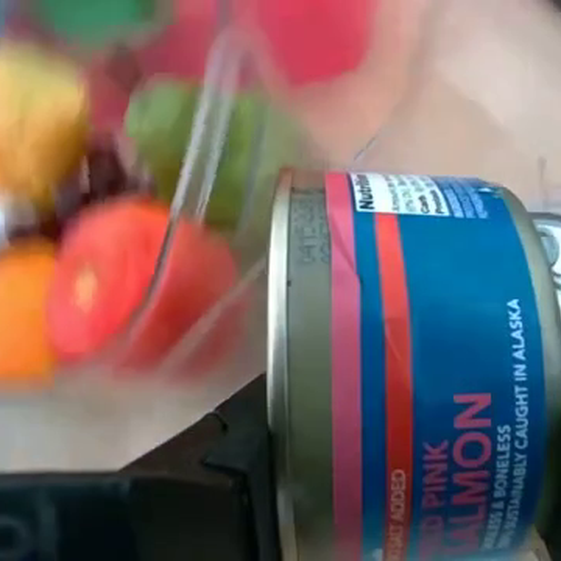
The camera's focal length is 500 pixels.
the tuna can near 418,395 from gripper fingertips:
3.8 centimeters.
